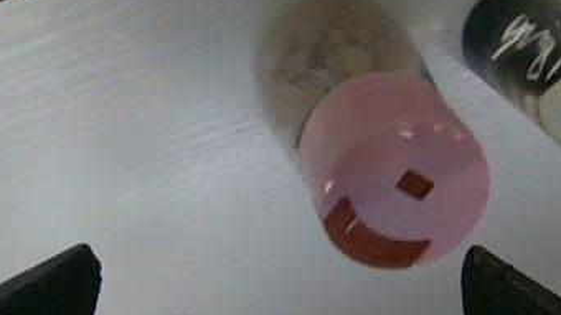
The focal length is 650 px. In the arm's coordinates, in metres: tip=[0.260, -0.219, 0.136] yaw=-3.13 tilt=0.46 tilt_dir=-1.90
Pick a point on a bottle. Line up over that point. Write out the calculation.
Bottle: pixel (395, 173)
Where the gripper would land: (237, 88)
Offset right in the picture ≈ 0.033 m
Offset up in the picture ≈ 0.009 m, ignoring height (the point only appears below the landing spot because of the viewpoint)
Picture right, in the arm's axes = (cos(yaw), sin(yaw)) = (cos(-3.13), sin(-3.13)) = (-1.000, -0.012)
Picture up, in the arm's axes = (-sin(yaw), cos(yaw)) = (0.012, -1.000)
Move = offset right · picture right + offset up · picture up = 0.033 · (-1.000, -0.012) + 0.009 · (0.012, -1.000) = (-0.033, -0.009) m
New position = tip + move = (0.260, -0.219) + (-0.033, -0.009) = (0.227, -0.228) m
Length of the move = √((-0.033)² + (-0.009)²) = 0.034 m
Lined up to begin with (within 0.02 m)? 0.034 ≥ 0.02, so no
